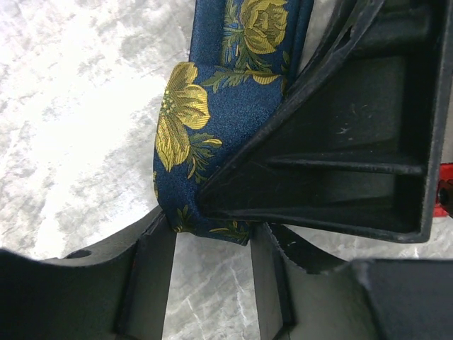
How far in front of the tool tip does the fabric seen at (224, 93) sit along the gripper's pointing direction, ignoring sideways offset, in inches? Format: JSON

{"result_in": 0.4}

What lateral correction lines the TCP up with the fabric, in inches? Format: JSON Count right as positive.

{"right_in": 0.2}

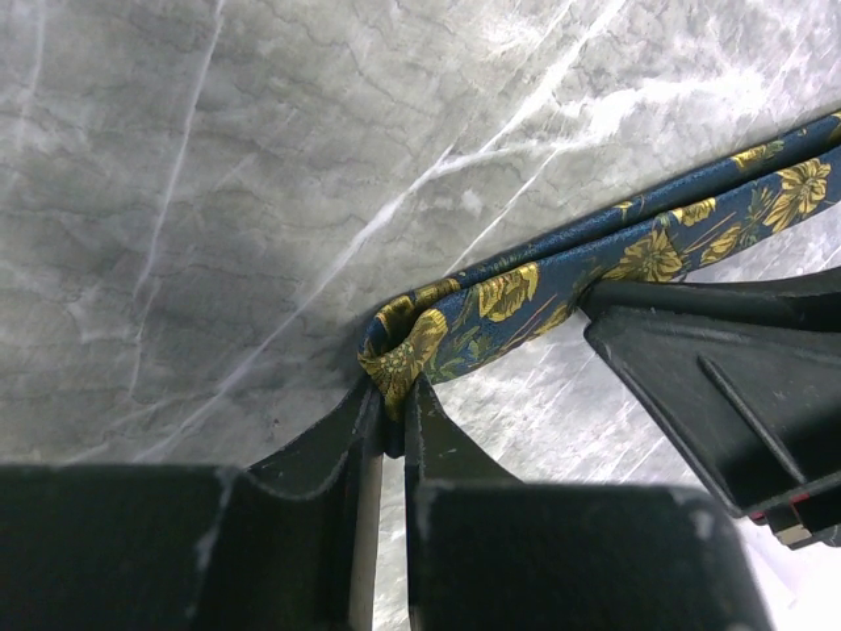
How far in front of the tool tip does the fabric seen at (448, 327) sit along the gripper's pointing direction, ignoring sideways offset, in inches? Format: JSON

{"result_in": 0.4}

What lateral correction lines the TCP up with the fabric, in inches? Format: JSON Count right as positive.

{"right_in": 0.6}

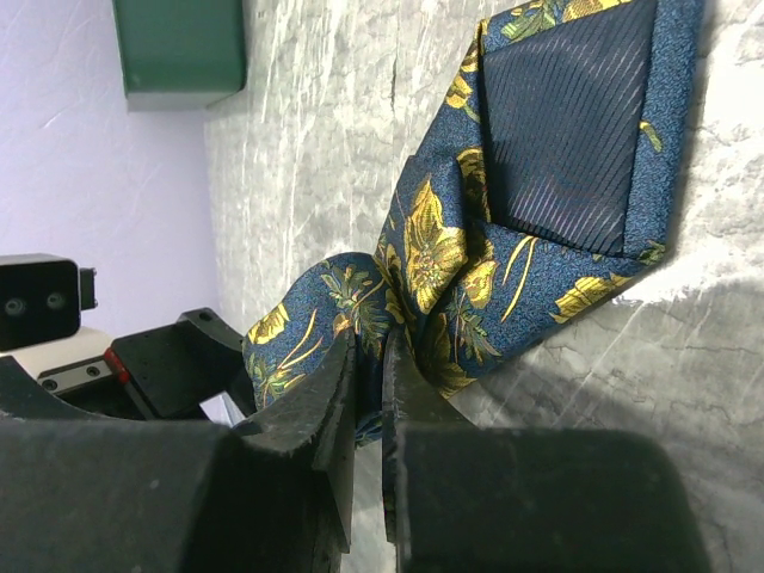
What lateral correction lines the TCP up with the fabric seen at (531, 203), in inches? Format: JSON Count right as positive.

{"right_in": 1.5}

